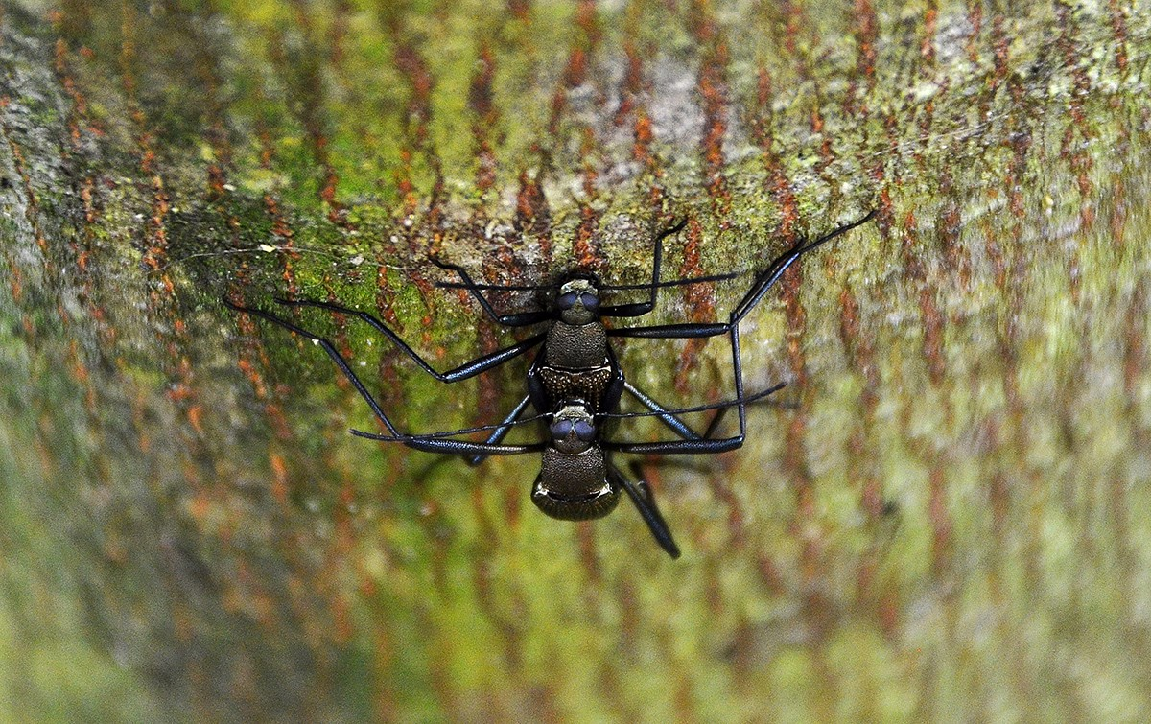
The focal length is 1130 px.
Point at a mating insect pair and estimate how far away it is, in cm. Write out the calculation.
Pixel: (575, 386)
Edges: (234, 309), (777, 386)
Apparent span = √((777 − 234)² + (386 − 309)²) = 548 px
Real span ≈ 3.1 cm
Distance from the camera = focal length × real span ÷ apparent span = 1130 × 3.1 ÷ 548 = 6.4 cm
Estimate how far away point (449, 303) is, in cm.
5.5
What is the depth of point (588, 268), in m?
0.05
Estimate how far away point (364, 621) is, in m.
0.07
